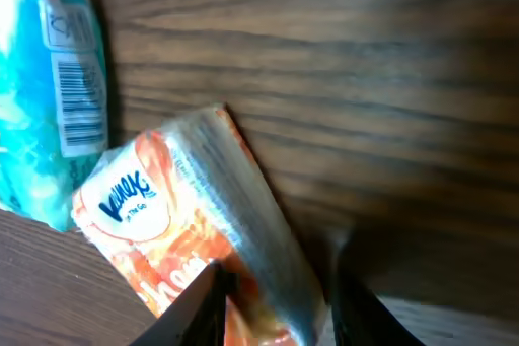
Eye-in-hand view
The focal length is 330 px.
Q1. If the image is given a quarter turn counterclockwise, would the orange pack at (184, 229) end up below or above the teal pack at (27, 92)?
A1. above

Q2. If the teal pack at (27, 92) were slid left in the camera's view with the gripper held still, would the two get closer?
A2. no

